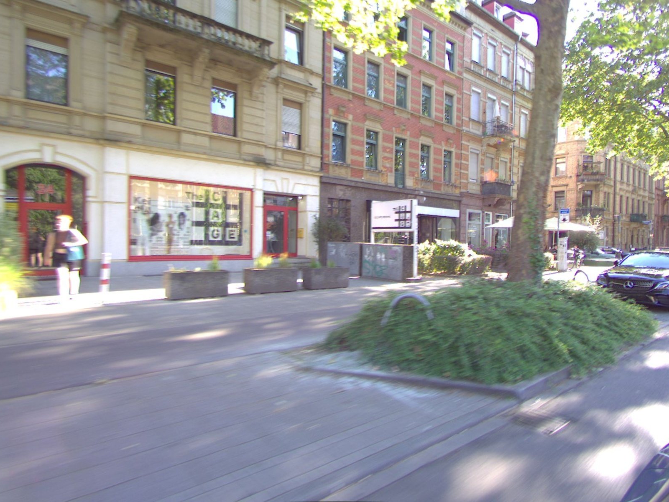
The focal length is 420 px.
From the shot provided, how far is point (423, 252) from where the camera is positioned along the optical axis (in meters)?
18.3

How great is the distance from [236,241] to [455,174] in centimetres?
1534

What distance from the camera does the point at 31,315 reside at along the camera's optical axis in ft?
23.1

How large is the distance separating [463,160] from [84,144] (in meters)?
21.2

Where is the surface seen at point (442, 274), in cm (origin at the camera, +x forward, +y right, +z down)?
(1664, 434, 89)

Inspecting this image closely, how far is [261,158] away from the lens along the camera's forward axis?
17162mm

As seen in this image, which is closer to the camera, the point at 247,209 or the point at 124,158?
the point at 124,158

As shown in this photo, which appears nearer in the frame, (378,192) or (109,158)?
(109,158)

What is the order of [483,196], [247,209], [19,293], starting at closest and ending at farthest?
[19,293], [247,209], [483,196]

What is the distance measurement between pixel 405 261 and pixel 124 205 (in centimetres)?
972

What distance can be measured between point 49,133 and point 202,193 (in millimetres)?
5424

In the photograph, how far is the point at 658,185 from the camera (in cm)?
5651

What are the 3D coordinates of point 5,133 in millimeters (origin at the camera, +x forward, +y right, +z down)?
(12121, -9573, -3299)

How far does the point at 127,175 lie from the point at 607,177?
46954 mm

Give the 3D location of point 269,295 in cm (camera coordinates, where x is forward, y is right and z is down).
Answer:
(999, -156, 102)

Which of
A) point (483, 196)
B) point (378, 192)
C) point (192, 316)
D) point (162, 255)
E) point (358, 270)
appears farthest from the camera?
point (483, 196)

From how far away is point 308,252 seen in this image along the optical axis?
62.9 feet

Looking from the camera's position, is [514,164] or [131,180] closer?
[131,180]

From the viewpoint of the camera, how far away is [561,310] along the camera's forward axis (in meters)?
5.45

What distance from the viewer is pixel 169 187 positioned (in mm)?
15853

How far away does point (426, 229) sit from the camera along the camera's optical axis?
82.4ft

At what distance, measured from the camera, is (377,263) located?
50.5 ft

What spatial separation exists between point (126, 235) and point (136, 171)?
2116 mm
